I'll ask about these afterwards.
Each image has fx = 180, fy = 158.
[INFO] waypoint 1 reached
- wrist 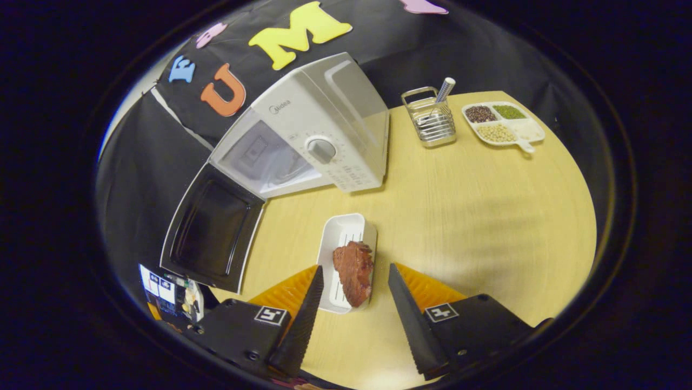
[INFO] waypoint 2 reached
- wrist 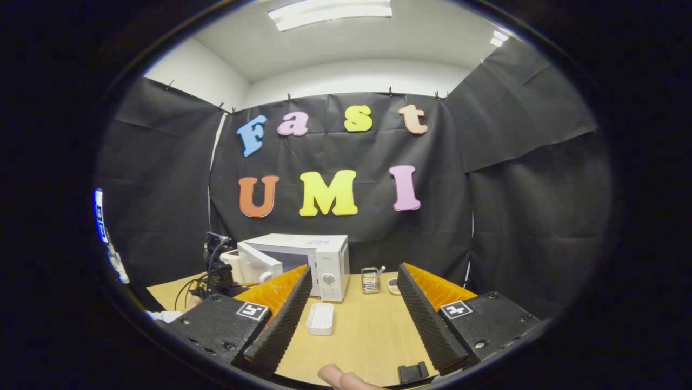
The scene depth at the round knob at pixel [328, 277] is 0.543 meters.
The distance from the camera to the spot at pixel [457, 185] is 0.947 meters.
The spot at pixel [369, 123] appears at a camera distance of 1.097 meters.
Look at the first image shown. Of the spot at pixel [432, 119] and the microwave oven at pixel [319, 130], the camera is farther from the spot at pixel [432, 119].
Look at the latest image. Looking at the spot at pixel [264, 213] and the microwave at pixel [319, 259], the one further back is the spot at pixel [264, 213].
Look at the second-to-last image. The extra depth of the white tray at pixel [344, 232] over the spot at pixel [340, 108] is 0.074 meters.
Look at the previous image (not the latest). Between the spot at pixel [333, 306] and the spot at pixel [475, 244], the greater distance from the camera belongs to the spot at pixel [333, 306].
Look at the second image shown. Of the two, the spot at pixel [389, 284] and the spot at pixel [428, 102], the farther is the spot at pixel [428, 102].
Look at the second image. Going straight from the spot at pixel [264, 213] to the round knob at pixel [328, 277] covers 0.724 meters.
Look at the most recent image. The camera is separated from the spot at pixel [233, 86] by 1.160 meters.
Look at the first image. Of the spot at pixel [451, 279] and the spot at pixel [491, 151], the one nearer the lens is the spot at pixel [451, 279].
